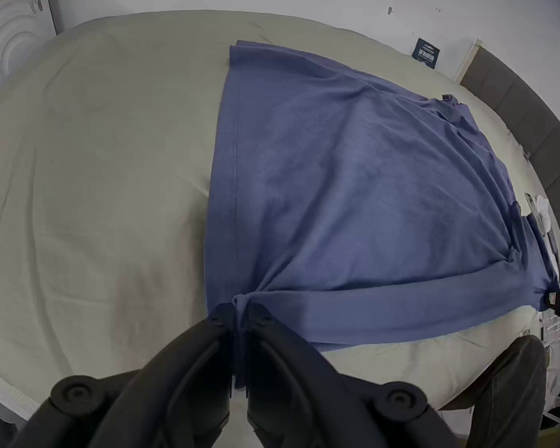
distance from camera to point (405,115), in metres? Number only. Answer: 0.287
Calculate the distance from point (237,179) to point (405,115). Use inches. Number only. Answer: 11.3
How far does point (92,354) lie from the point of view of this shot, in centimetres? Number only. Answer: 9.1
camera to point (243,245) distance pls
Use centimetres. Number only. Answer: 15.3
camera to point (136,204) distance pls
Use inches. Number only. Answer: 5.6
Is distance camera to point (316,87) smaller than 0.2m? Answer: No.
